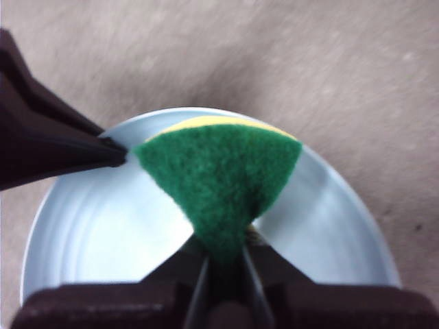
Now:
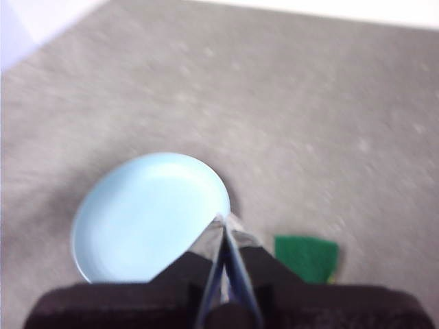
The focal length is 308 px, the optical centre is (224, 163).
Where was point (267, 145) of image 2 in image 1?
[344, 52]
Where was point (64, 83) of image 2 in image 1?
out of view
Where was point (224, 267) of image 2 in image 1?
on the gripper
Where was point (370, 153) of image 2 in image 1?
out of view
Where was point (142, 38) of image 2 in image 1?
out of view
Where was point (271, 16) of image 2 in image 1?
out of view
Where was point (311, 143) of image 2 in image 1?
[413, 49]
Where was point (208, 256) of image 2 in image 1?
on the gripper
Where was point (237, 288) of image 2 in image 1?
on the gripper
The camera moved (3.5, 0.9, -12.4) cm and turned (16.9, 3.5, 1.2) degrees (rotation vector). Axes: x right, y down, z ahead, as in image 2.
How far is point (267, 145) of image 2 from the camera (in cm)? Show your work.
In image 1: (344, 52)
Lens distortion: small
Without the rotation = (344, 52) rotated by (-16.9, -3.5, -1.2) degrees = (315, 146)
Parallax in x = 315 - 267 = 48 px
Pixels from centre = 315 - 224 = 91 px
Depth = (focal length * move right - pixels from centre * move ahead) / parallax = (308 * 3.5 - 91 * (-12.4)) / 48 = (1078 - (-1128.4)) / 48 = 2206.4 / 48 = 46.0 cm
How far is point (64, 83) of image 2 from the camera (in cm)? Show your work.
In image 1: out of view, so can't triangulate
Estimated depth ≈ 64.9 cm
